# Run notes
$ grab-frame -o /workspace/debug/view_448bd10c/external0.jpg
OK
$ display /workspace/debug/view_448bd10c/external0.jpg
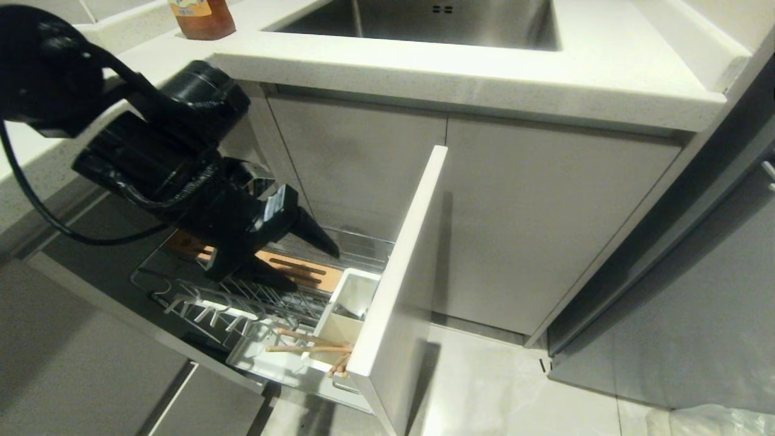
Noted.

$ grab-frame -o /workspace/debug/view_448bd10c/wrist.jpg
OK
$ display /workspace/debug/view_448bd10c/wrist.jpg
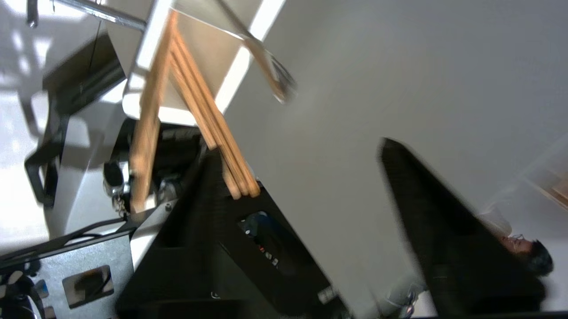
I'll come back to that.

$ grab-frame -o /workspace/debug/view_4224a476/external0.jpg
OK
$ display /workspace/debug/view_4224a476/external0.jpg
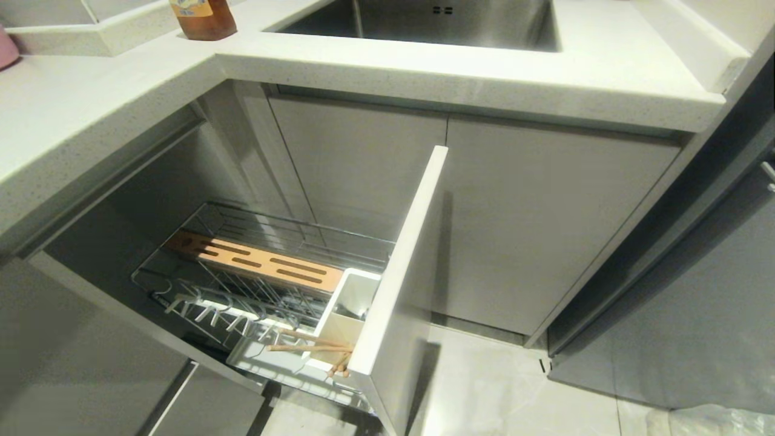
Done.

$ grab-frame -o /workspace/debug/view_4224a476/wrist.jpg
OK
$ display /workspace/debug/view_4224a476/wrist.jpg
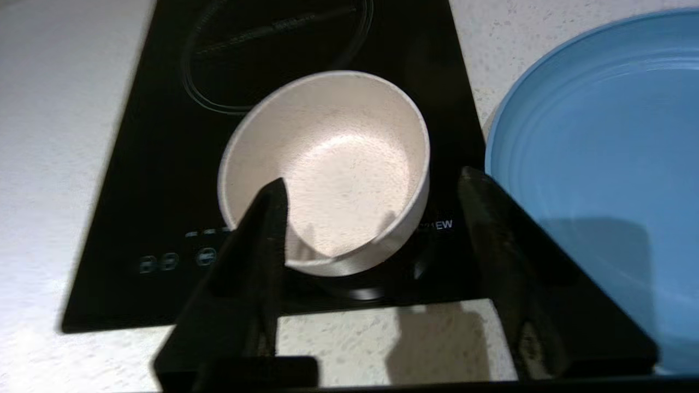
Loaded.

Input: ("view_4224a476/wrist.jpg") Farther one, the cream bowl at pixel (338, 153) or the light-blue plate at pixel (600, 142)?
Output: The cream bowl.
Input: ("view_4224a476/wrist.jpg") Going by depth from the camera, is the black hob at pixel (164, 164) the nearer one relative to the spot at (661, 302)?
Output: No.
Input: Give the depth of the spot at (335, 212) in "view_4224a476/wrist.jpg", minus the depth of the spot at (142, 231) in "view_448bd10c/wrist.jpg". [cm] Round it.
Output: -18 cm.
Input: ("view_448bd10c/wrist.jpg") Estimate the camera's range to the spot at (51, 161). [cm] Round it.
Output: 58 cm.
